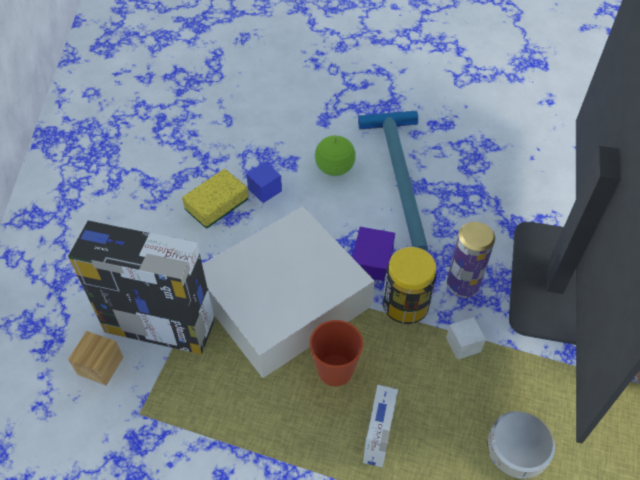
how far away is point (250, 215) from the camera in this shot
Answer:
The camera is 4.1 feet from point (250, 215).
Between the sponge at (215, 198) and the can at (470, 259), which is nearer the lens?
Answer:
The can is the nearer one.
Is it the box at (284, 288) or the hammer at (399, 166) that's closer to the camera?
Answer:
The box is the nearer one.
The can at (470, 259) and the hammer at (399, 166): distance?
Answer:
approx 0.9 feet
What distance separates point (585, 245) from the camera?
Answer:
Around 3.4 feet.
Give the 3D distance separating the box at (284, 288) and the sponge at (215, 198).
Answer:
Roughly 0.8 feet in a straight line.
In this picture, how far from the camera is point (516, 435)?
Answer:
Close to 3.2 feet.
